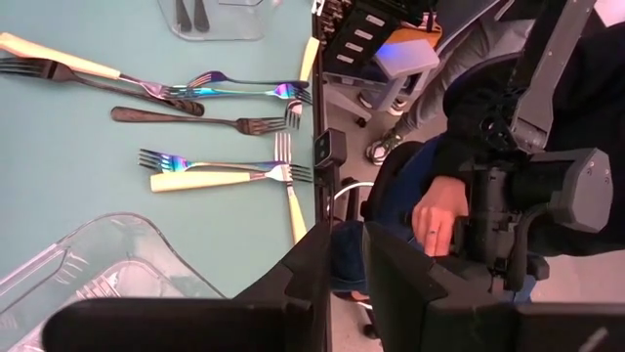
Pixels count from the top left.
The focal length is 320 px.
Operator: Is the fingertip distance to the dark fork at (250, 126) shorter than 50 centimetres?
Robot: yep
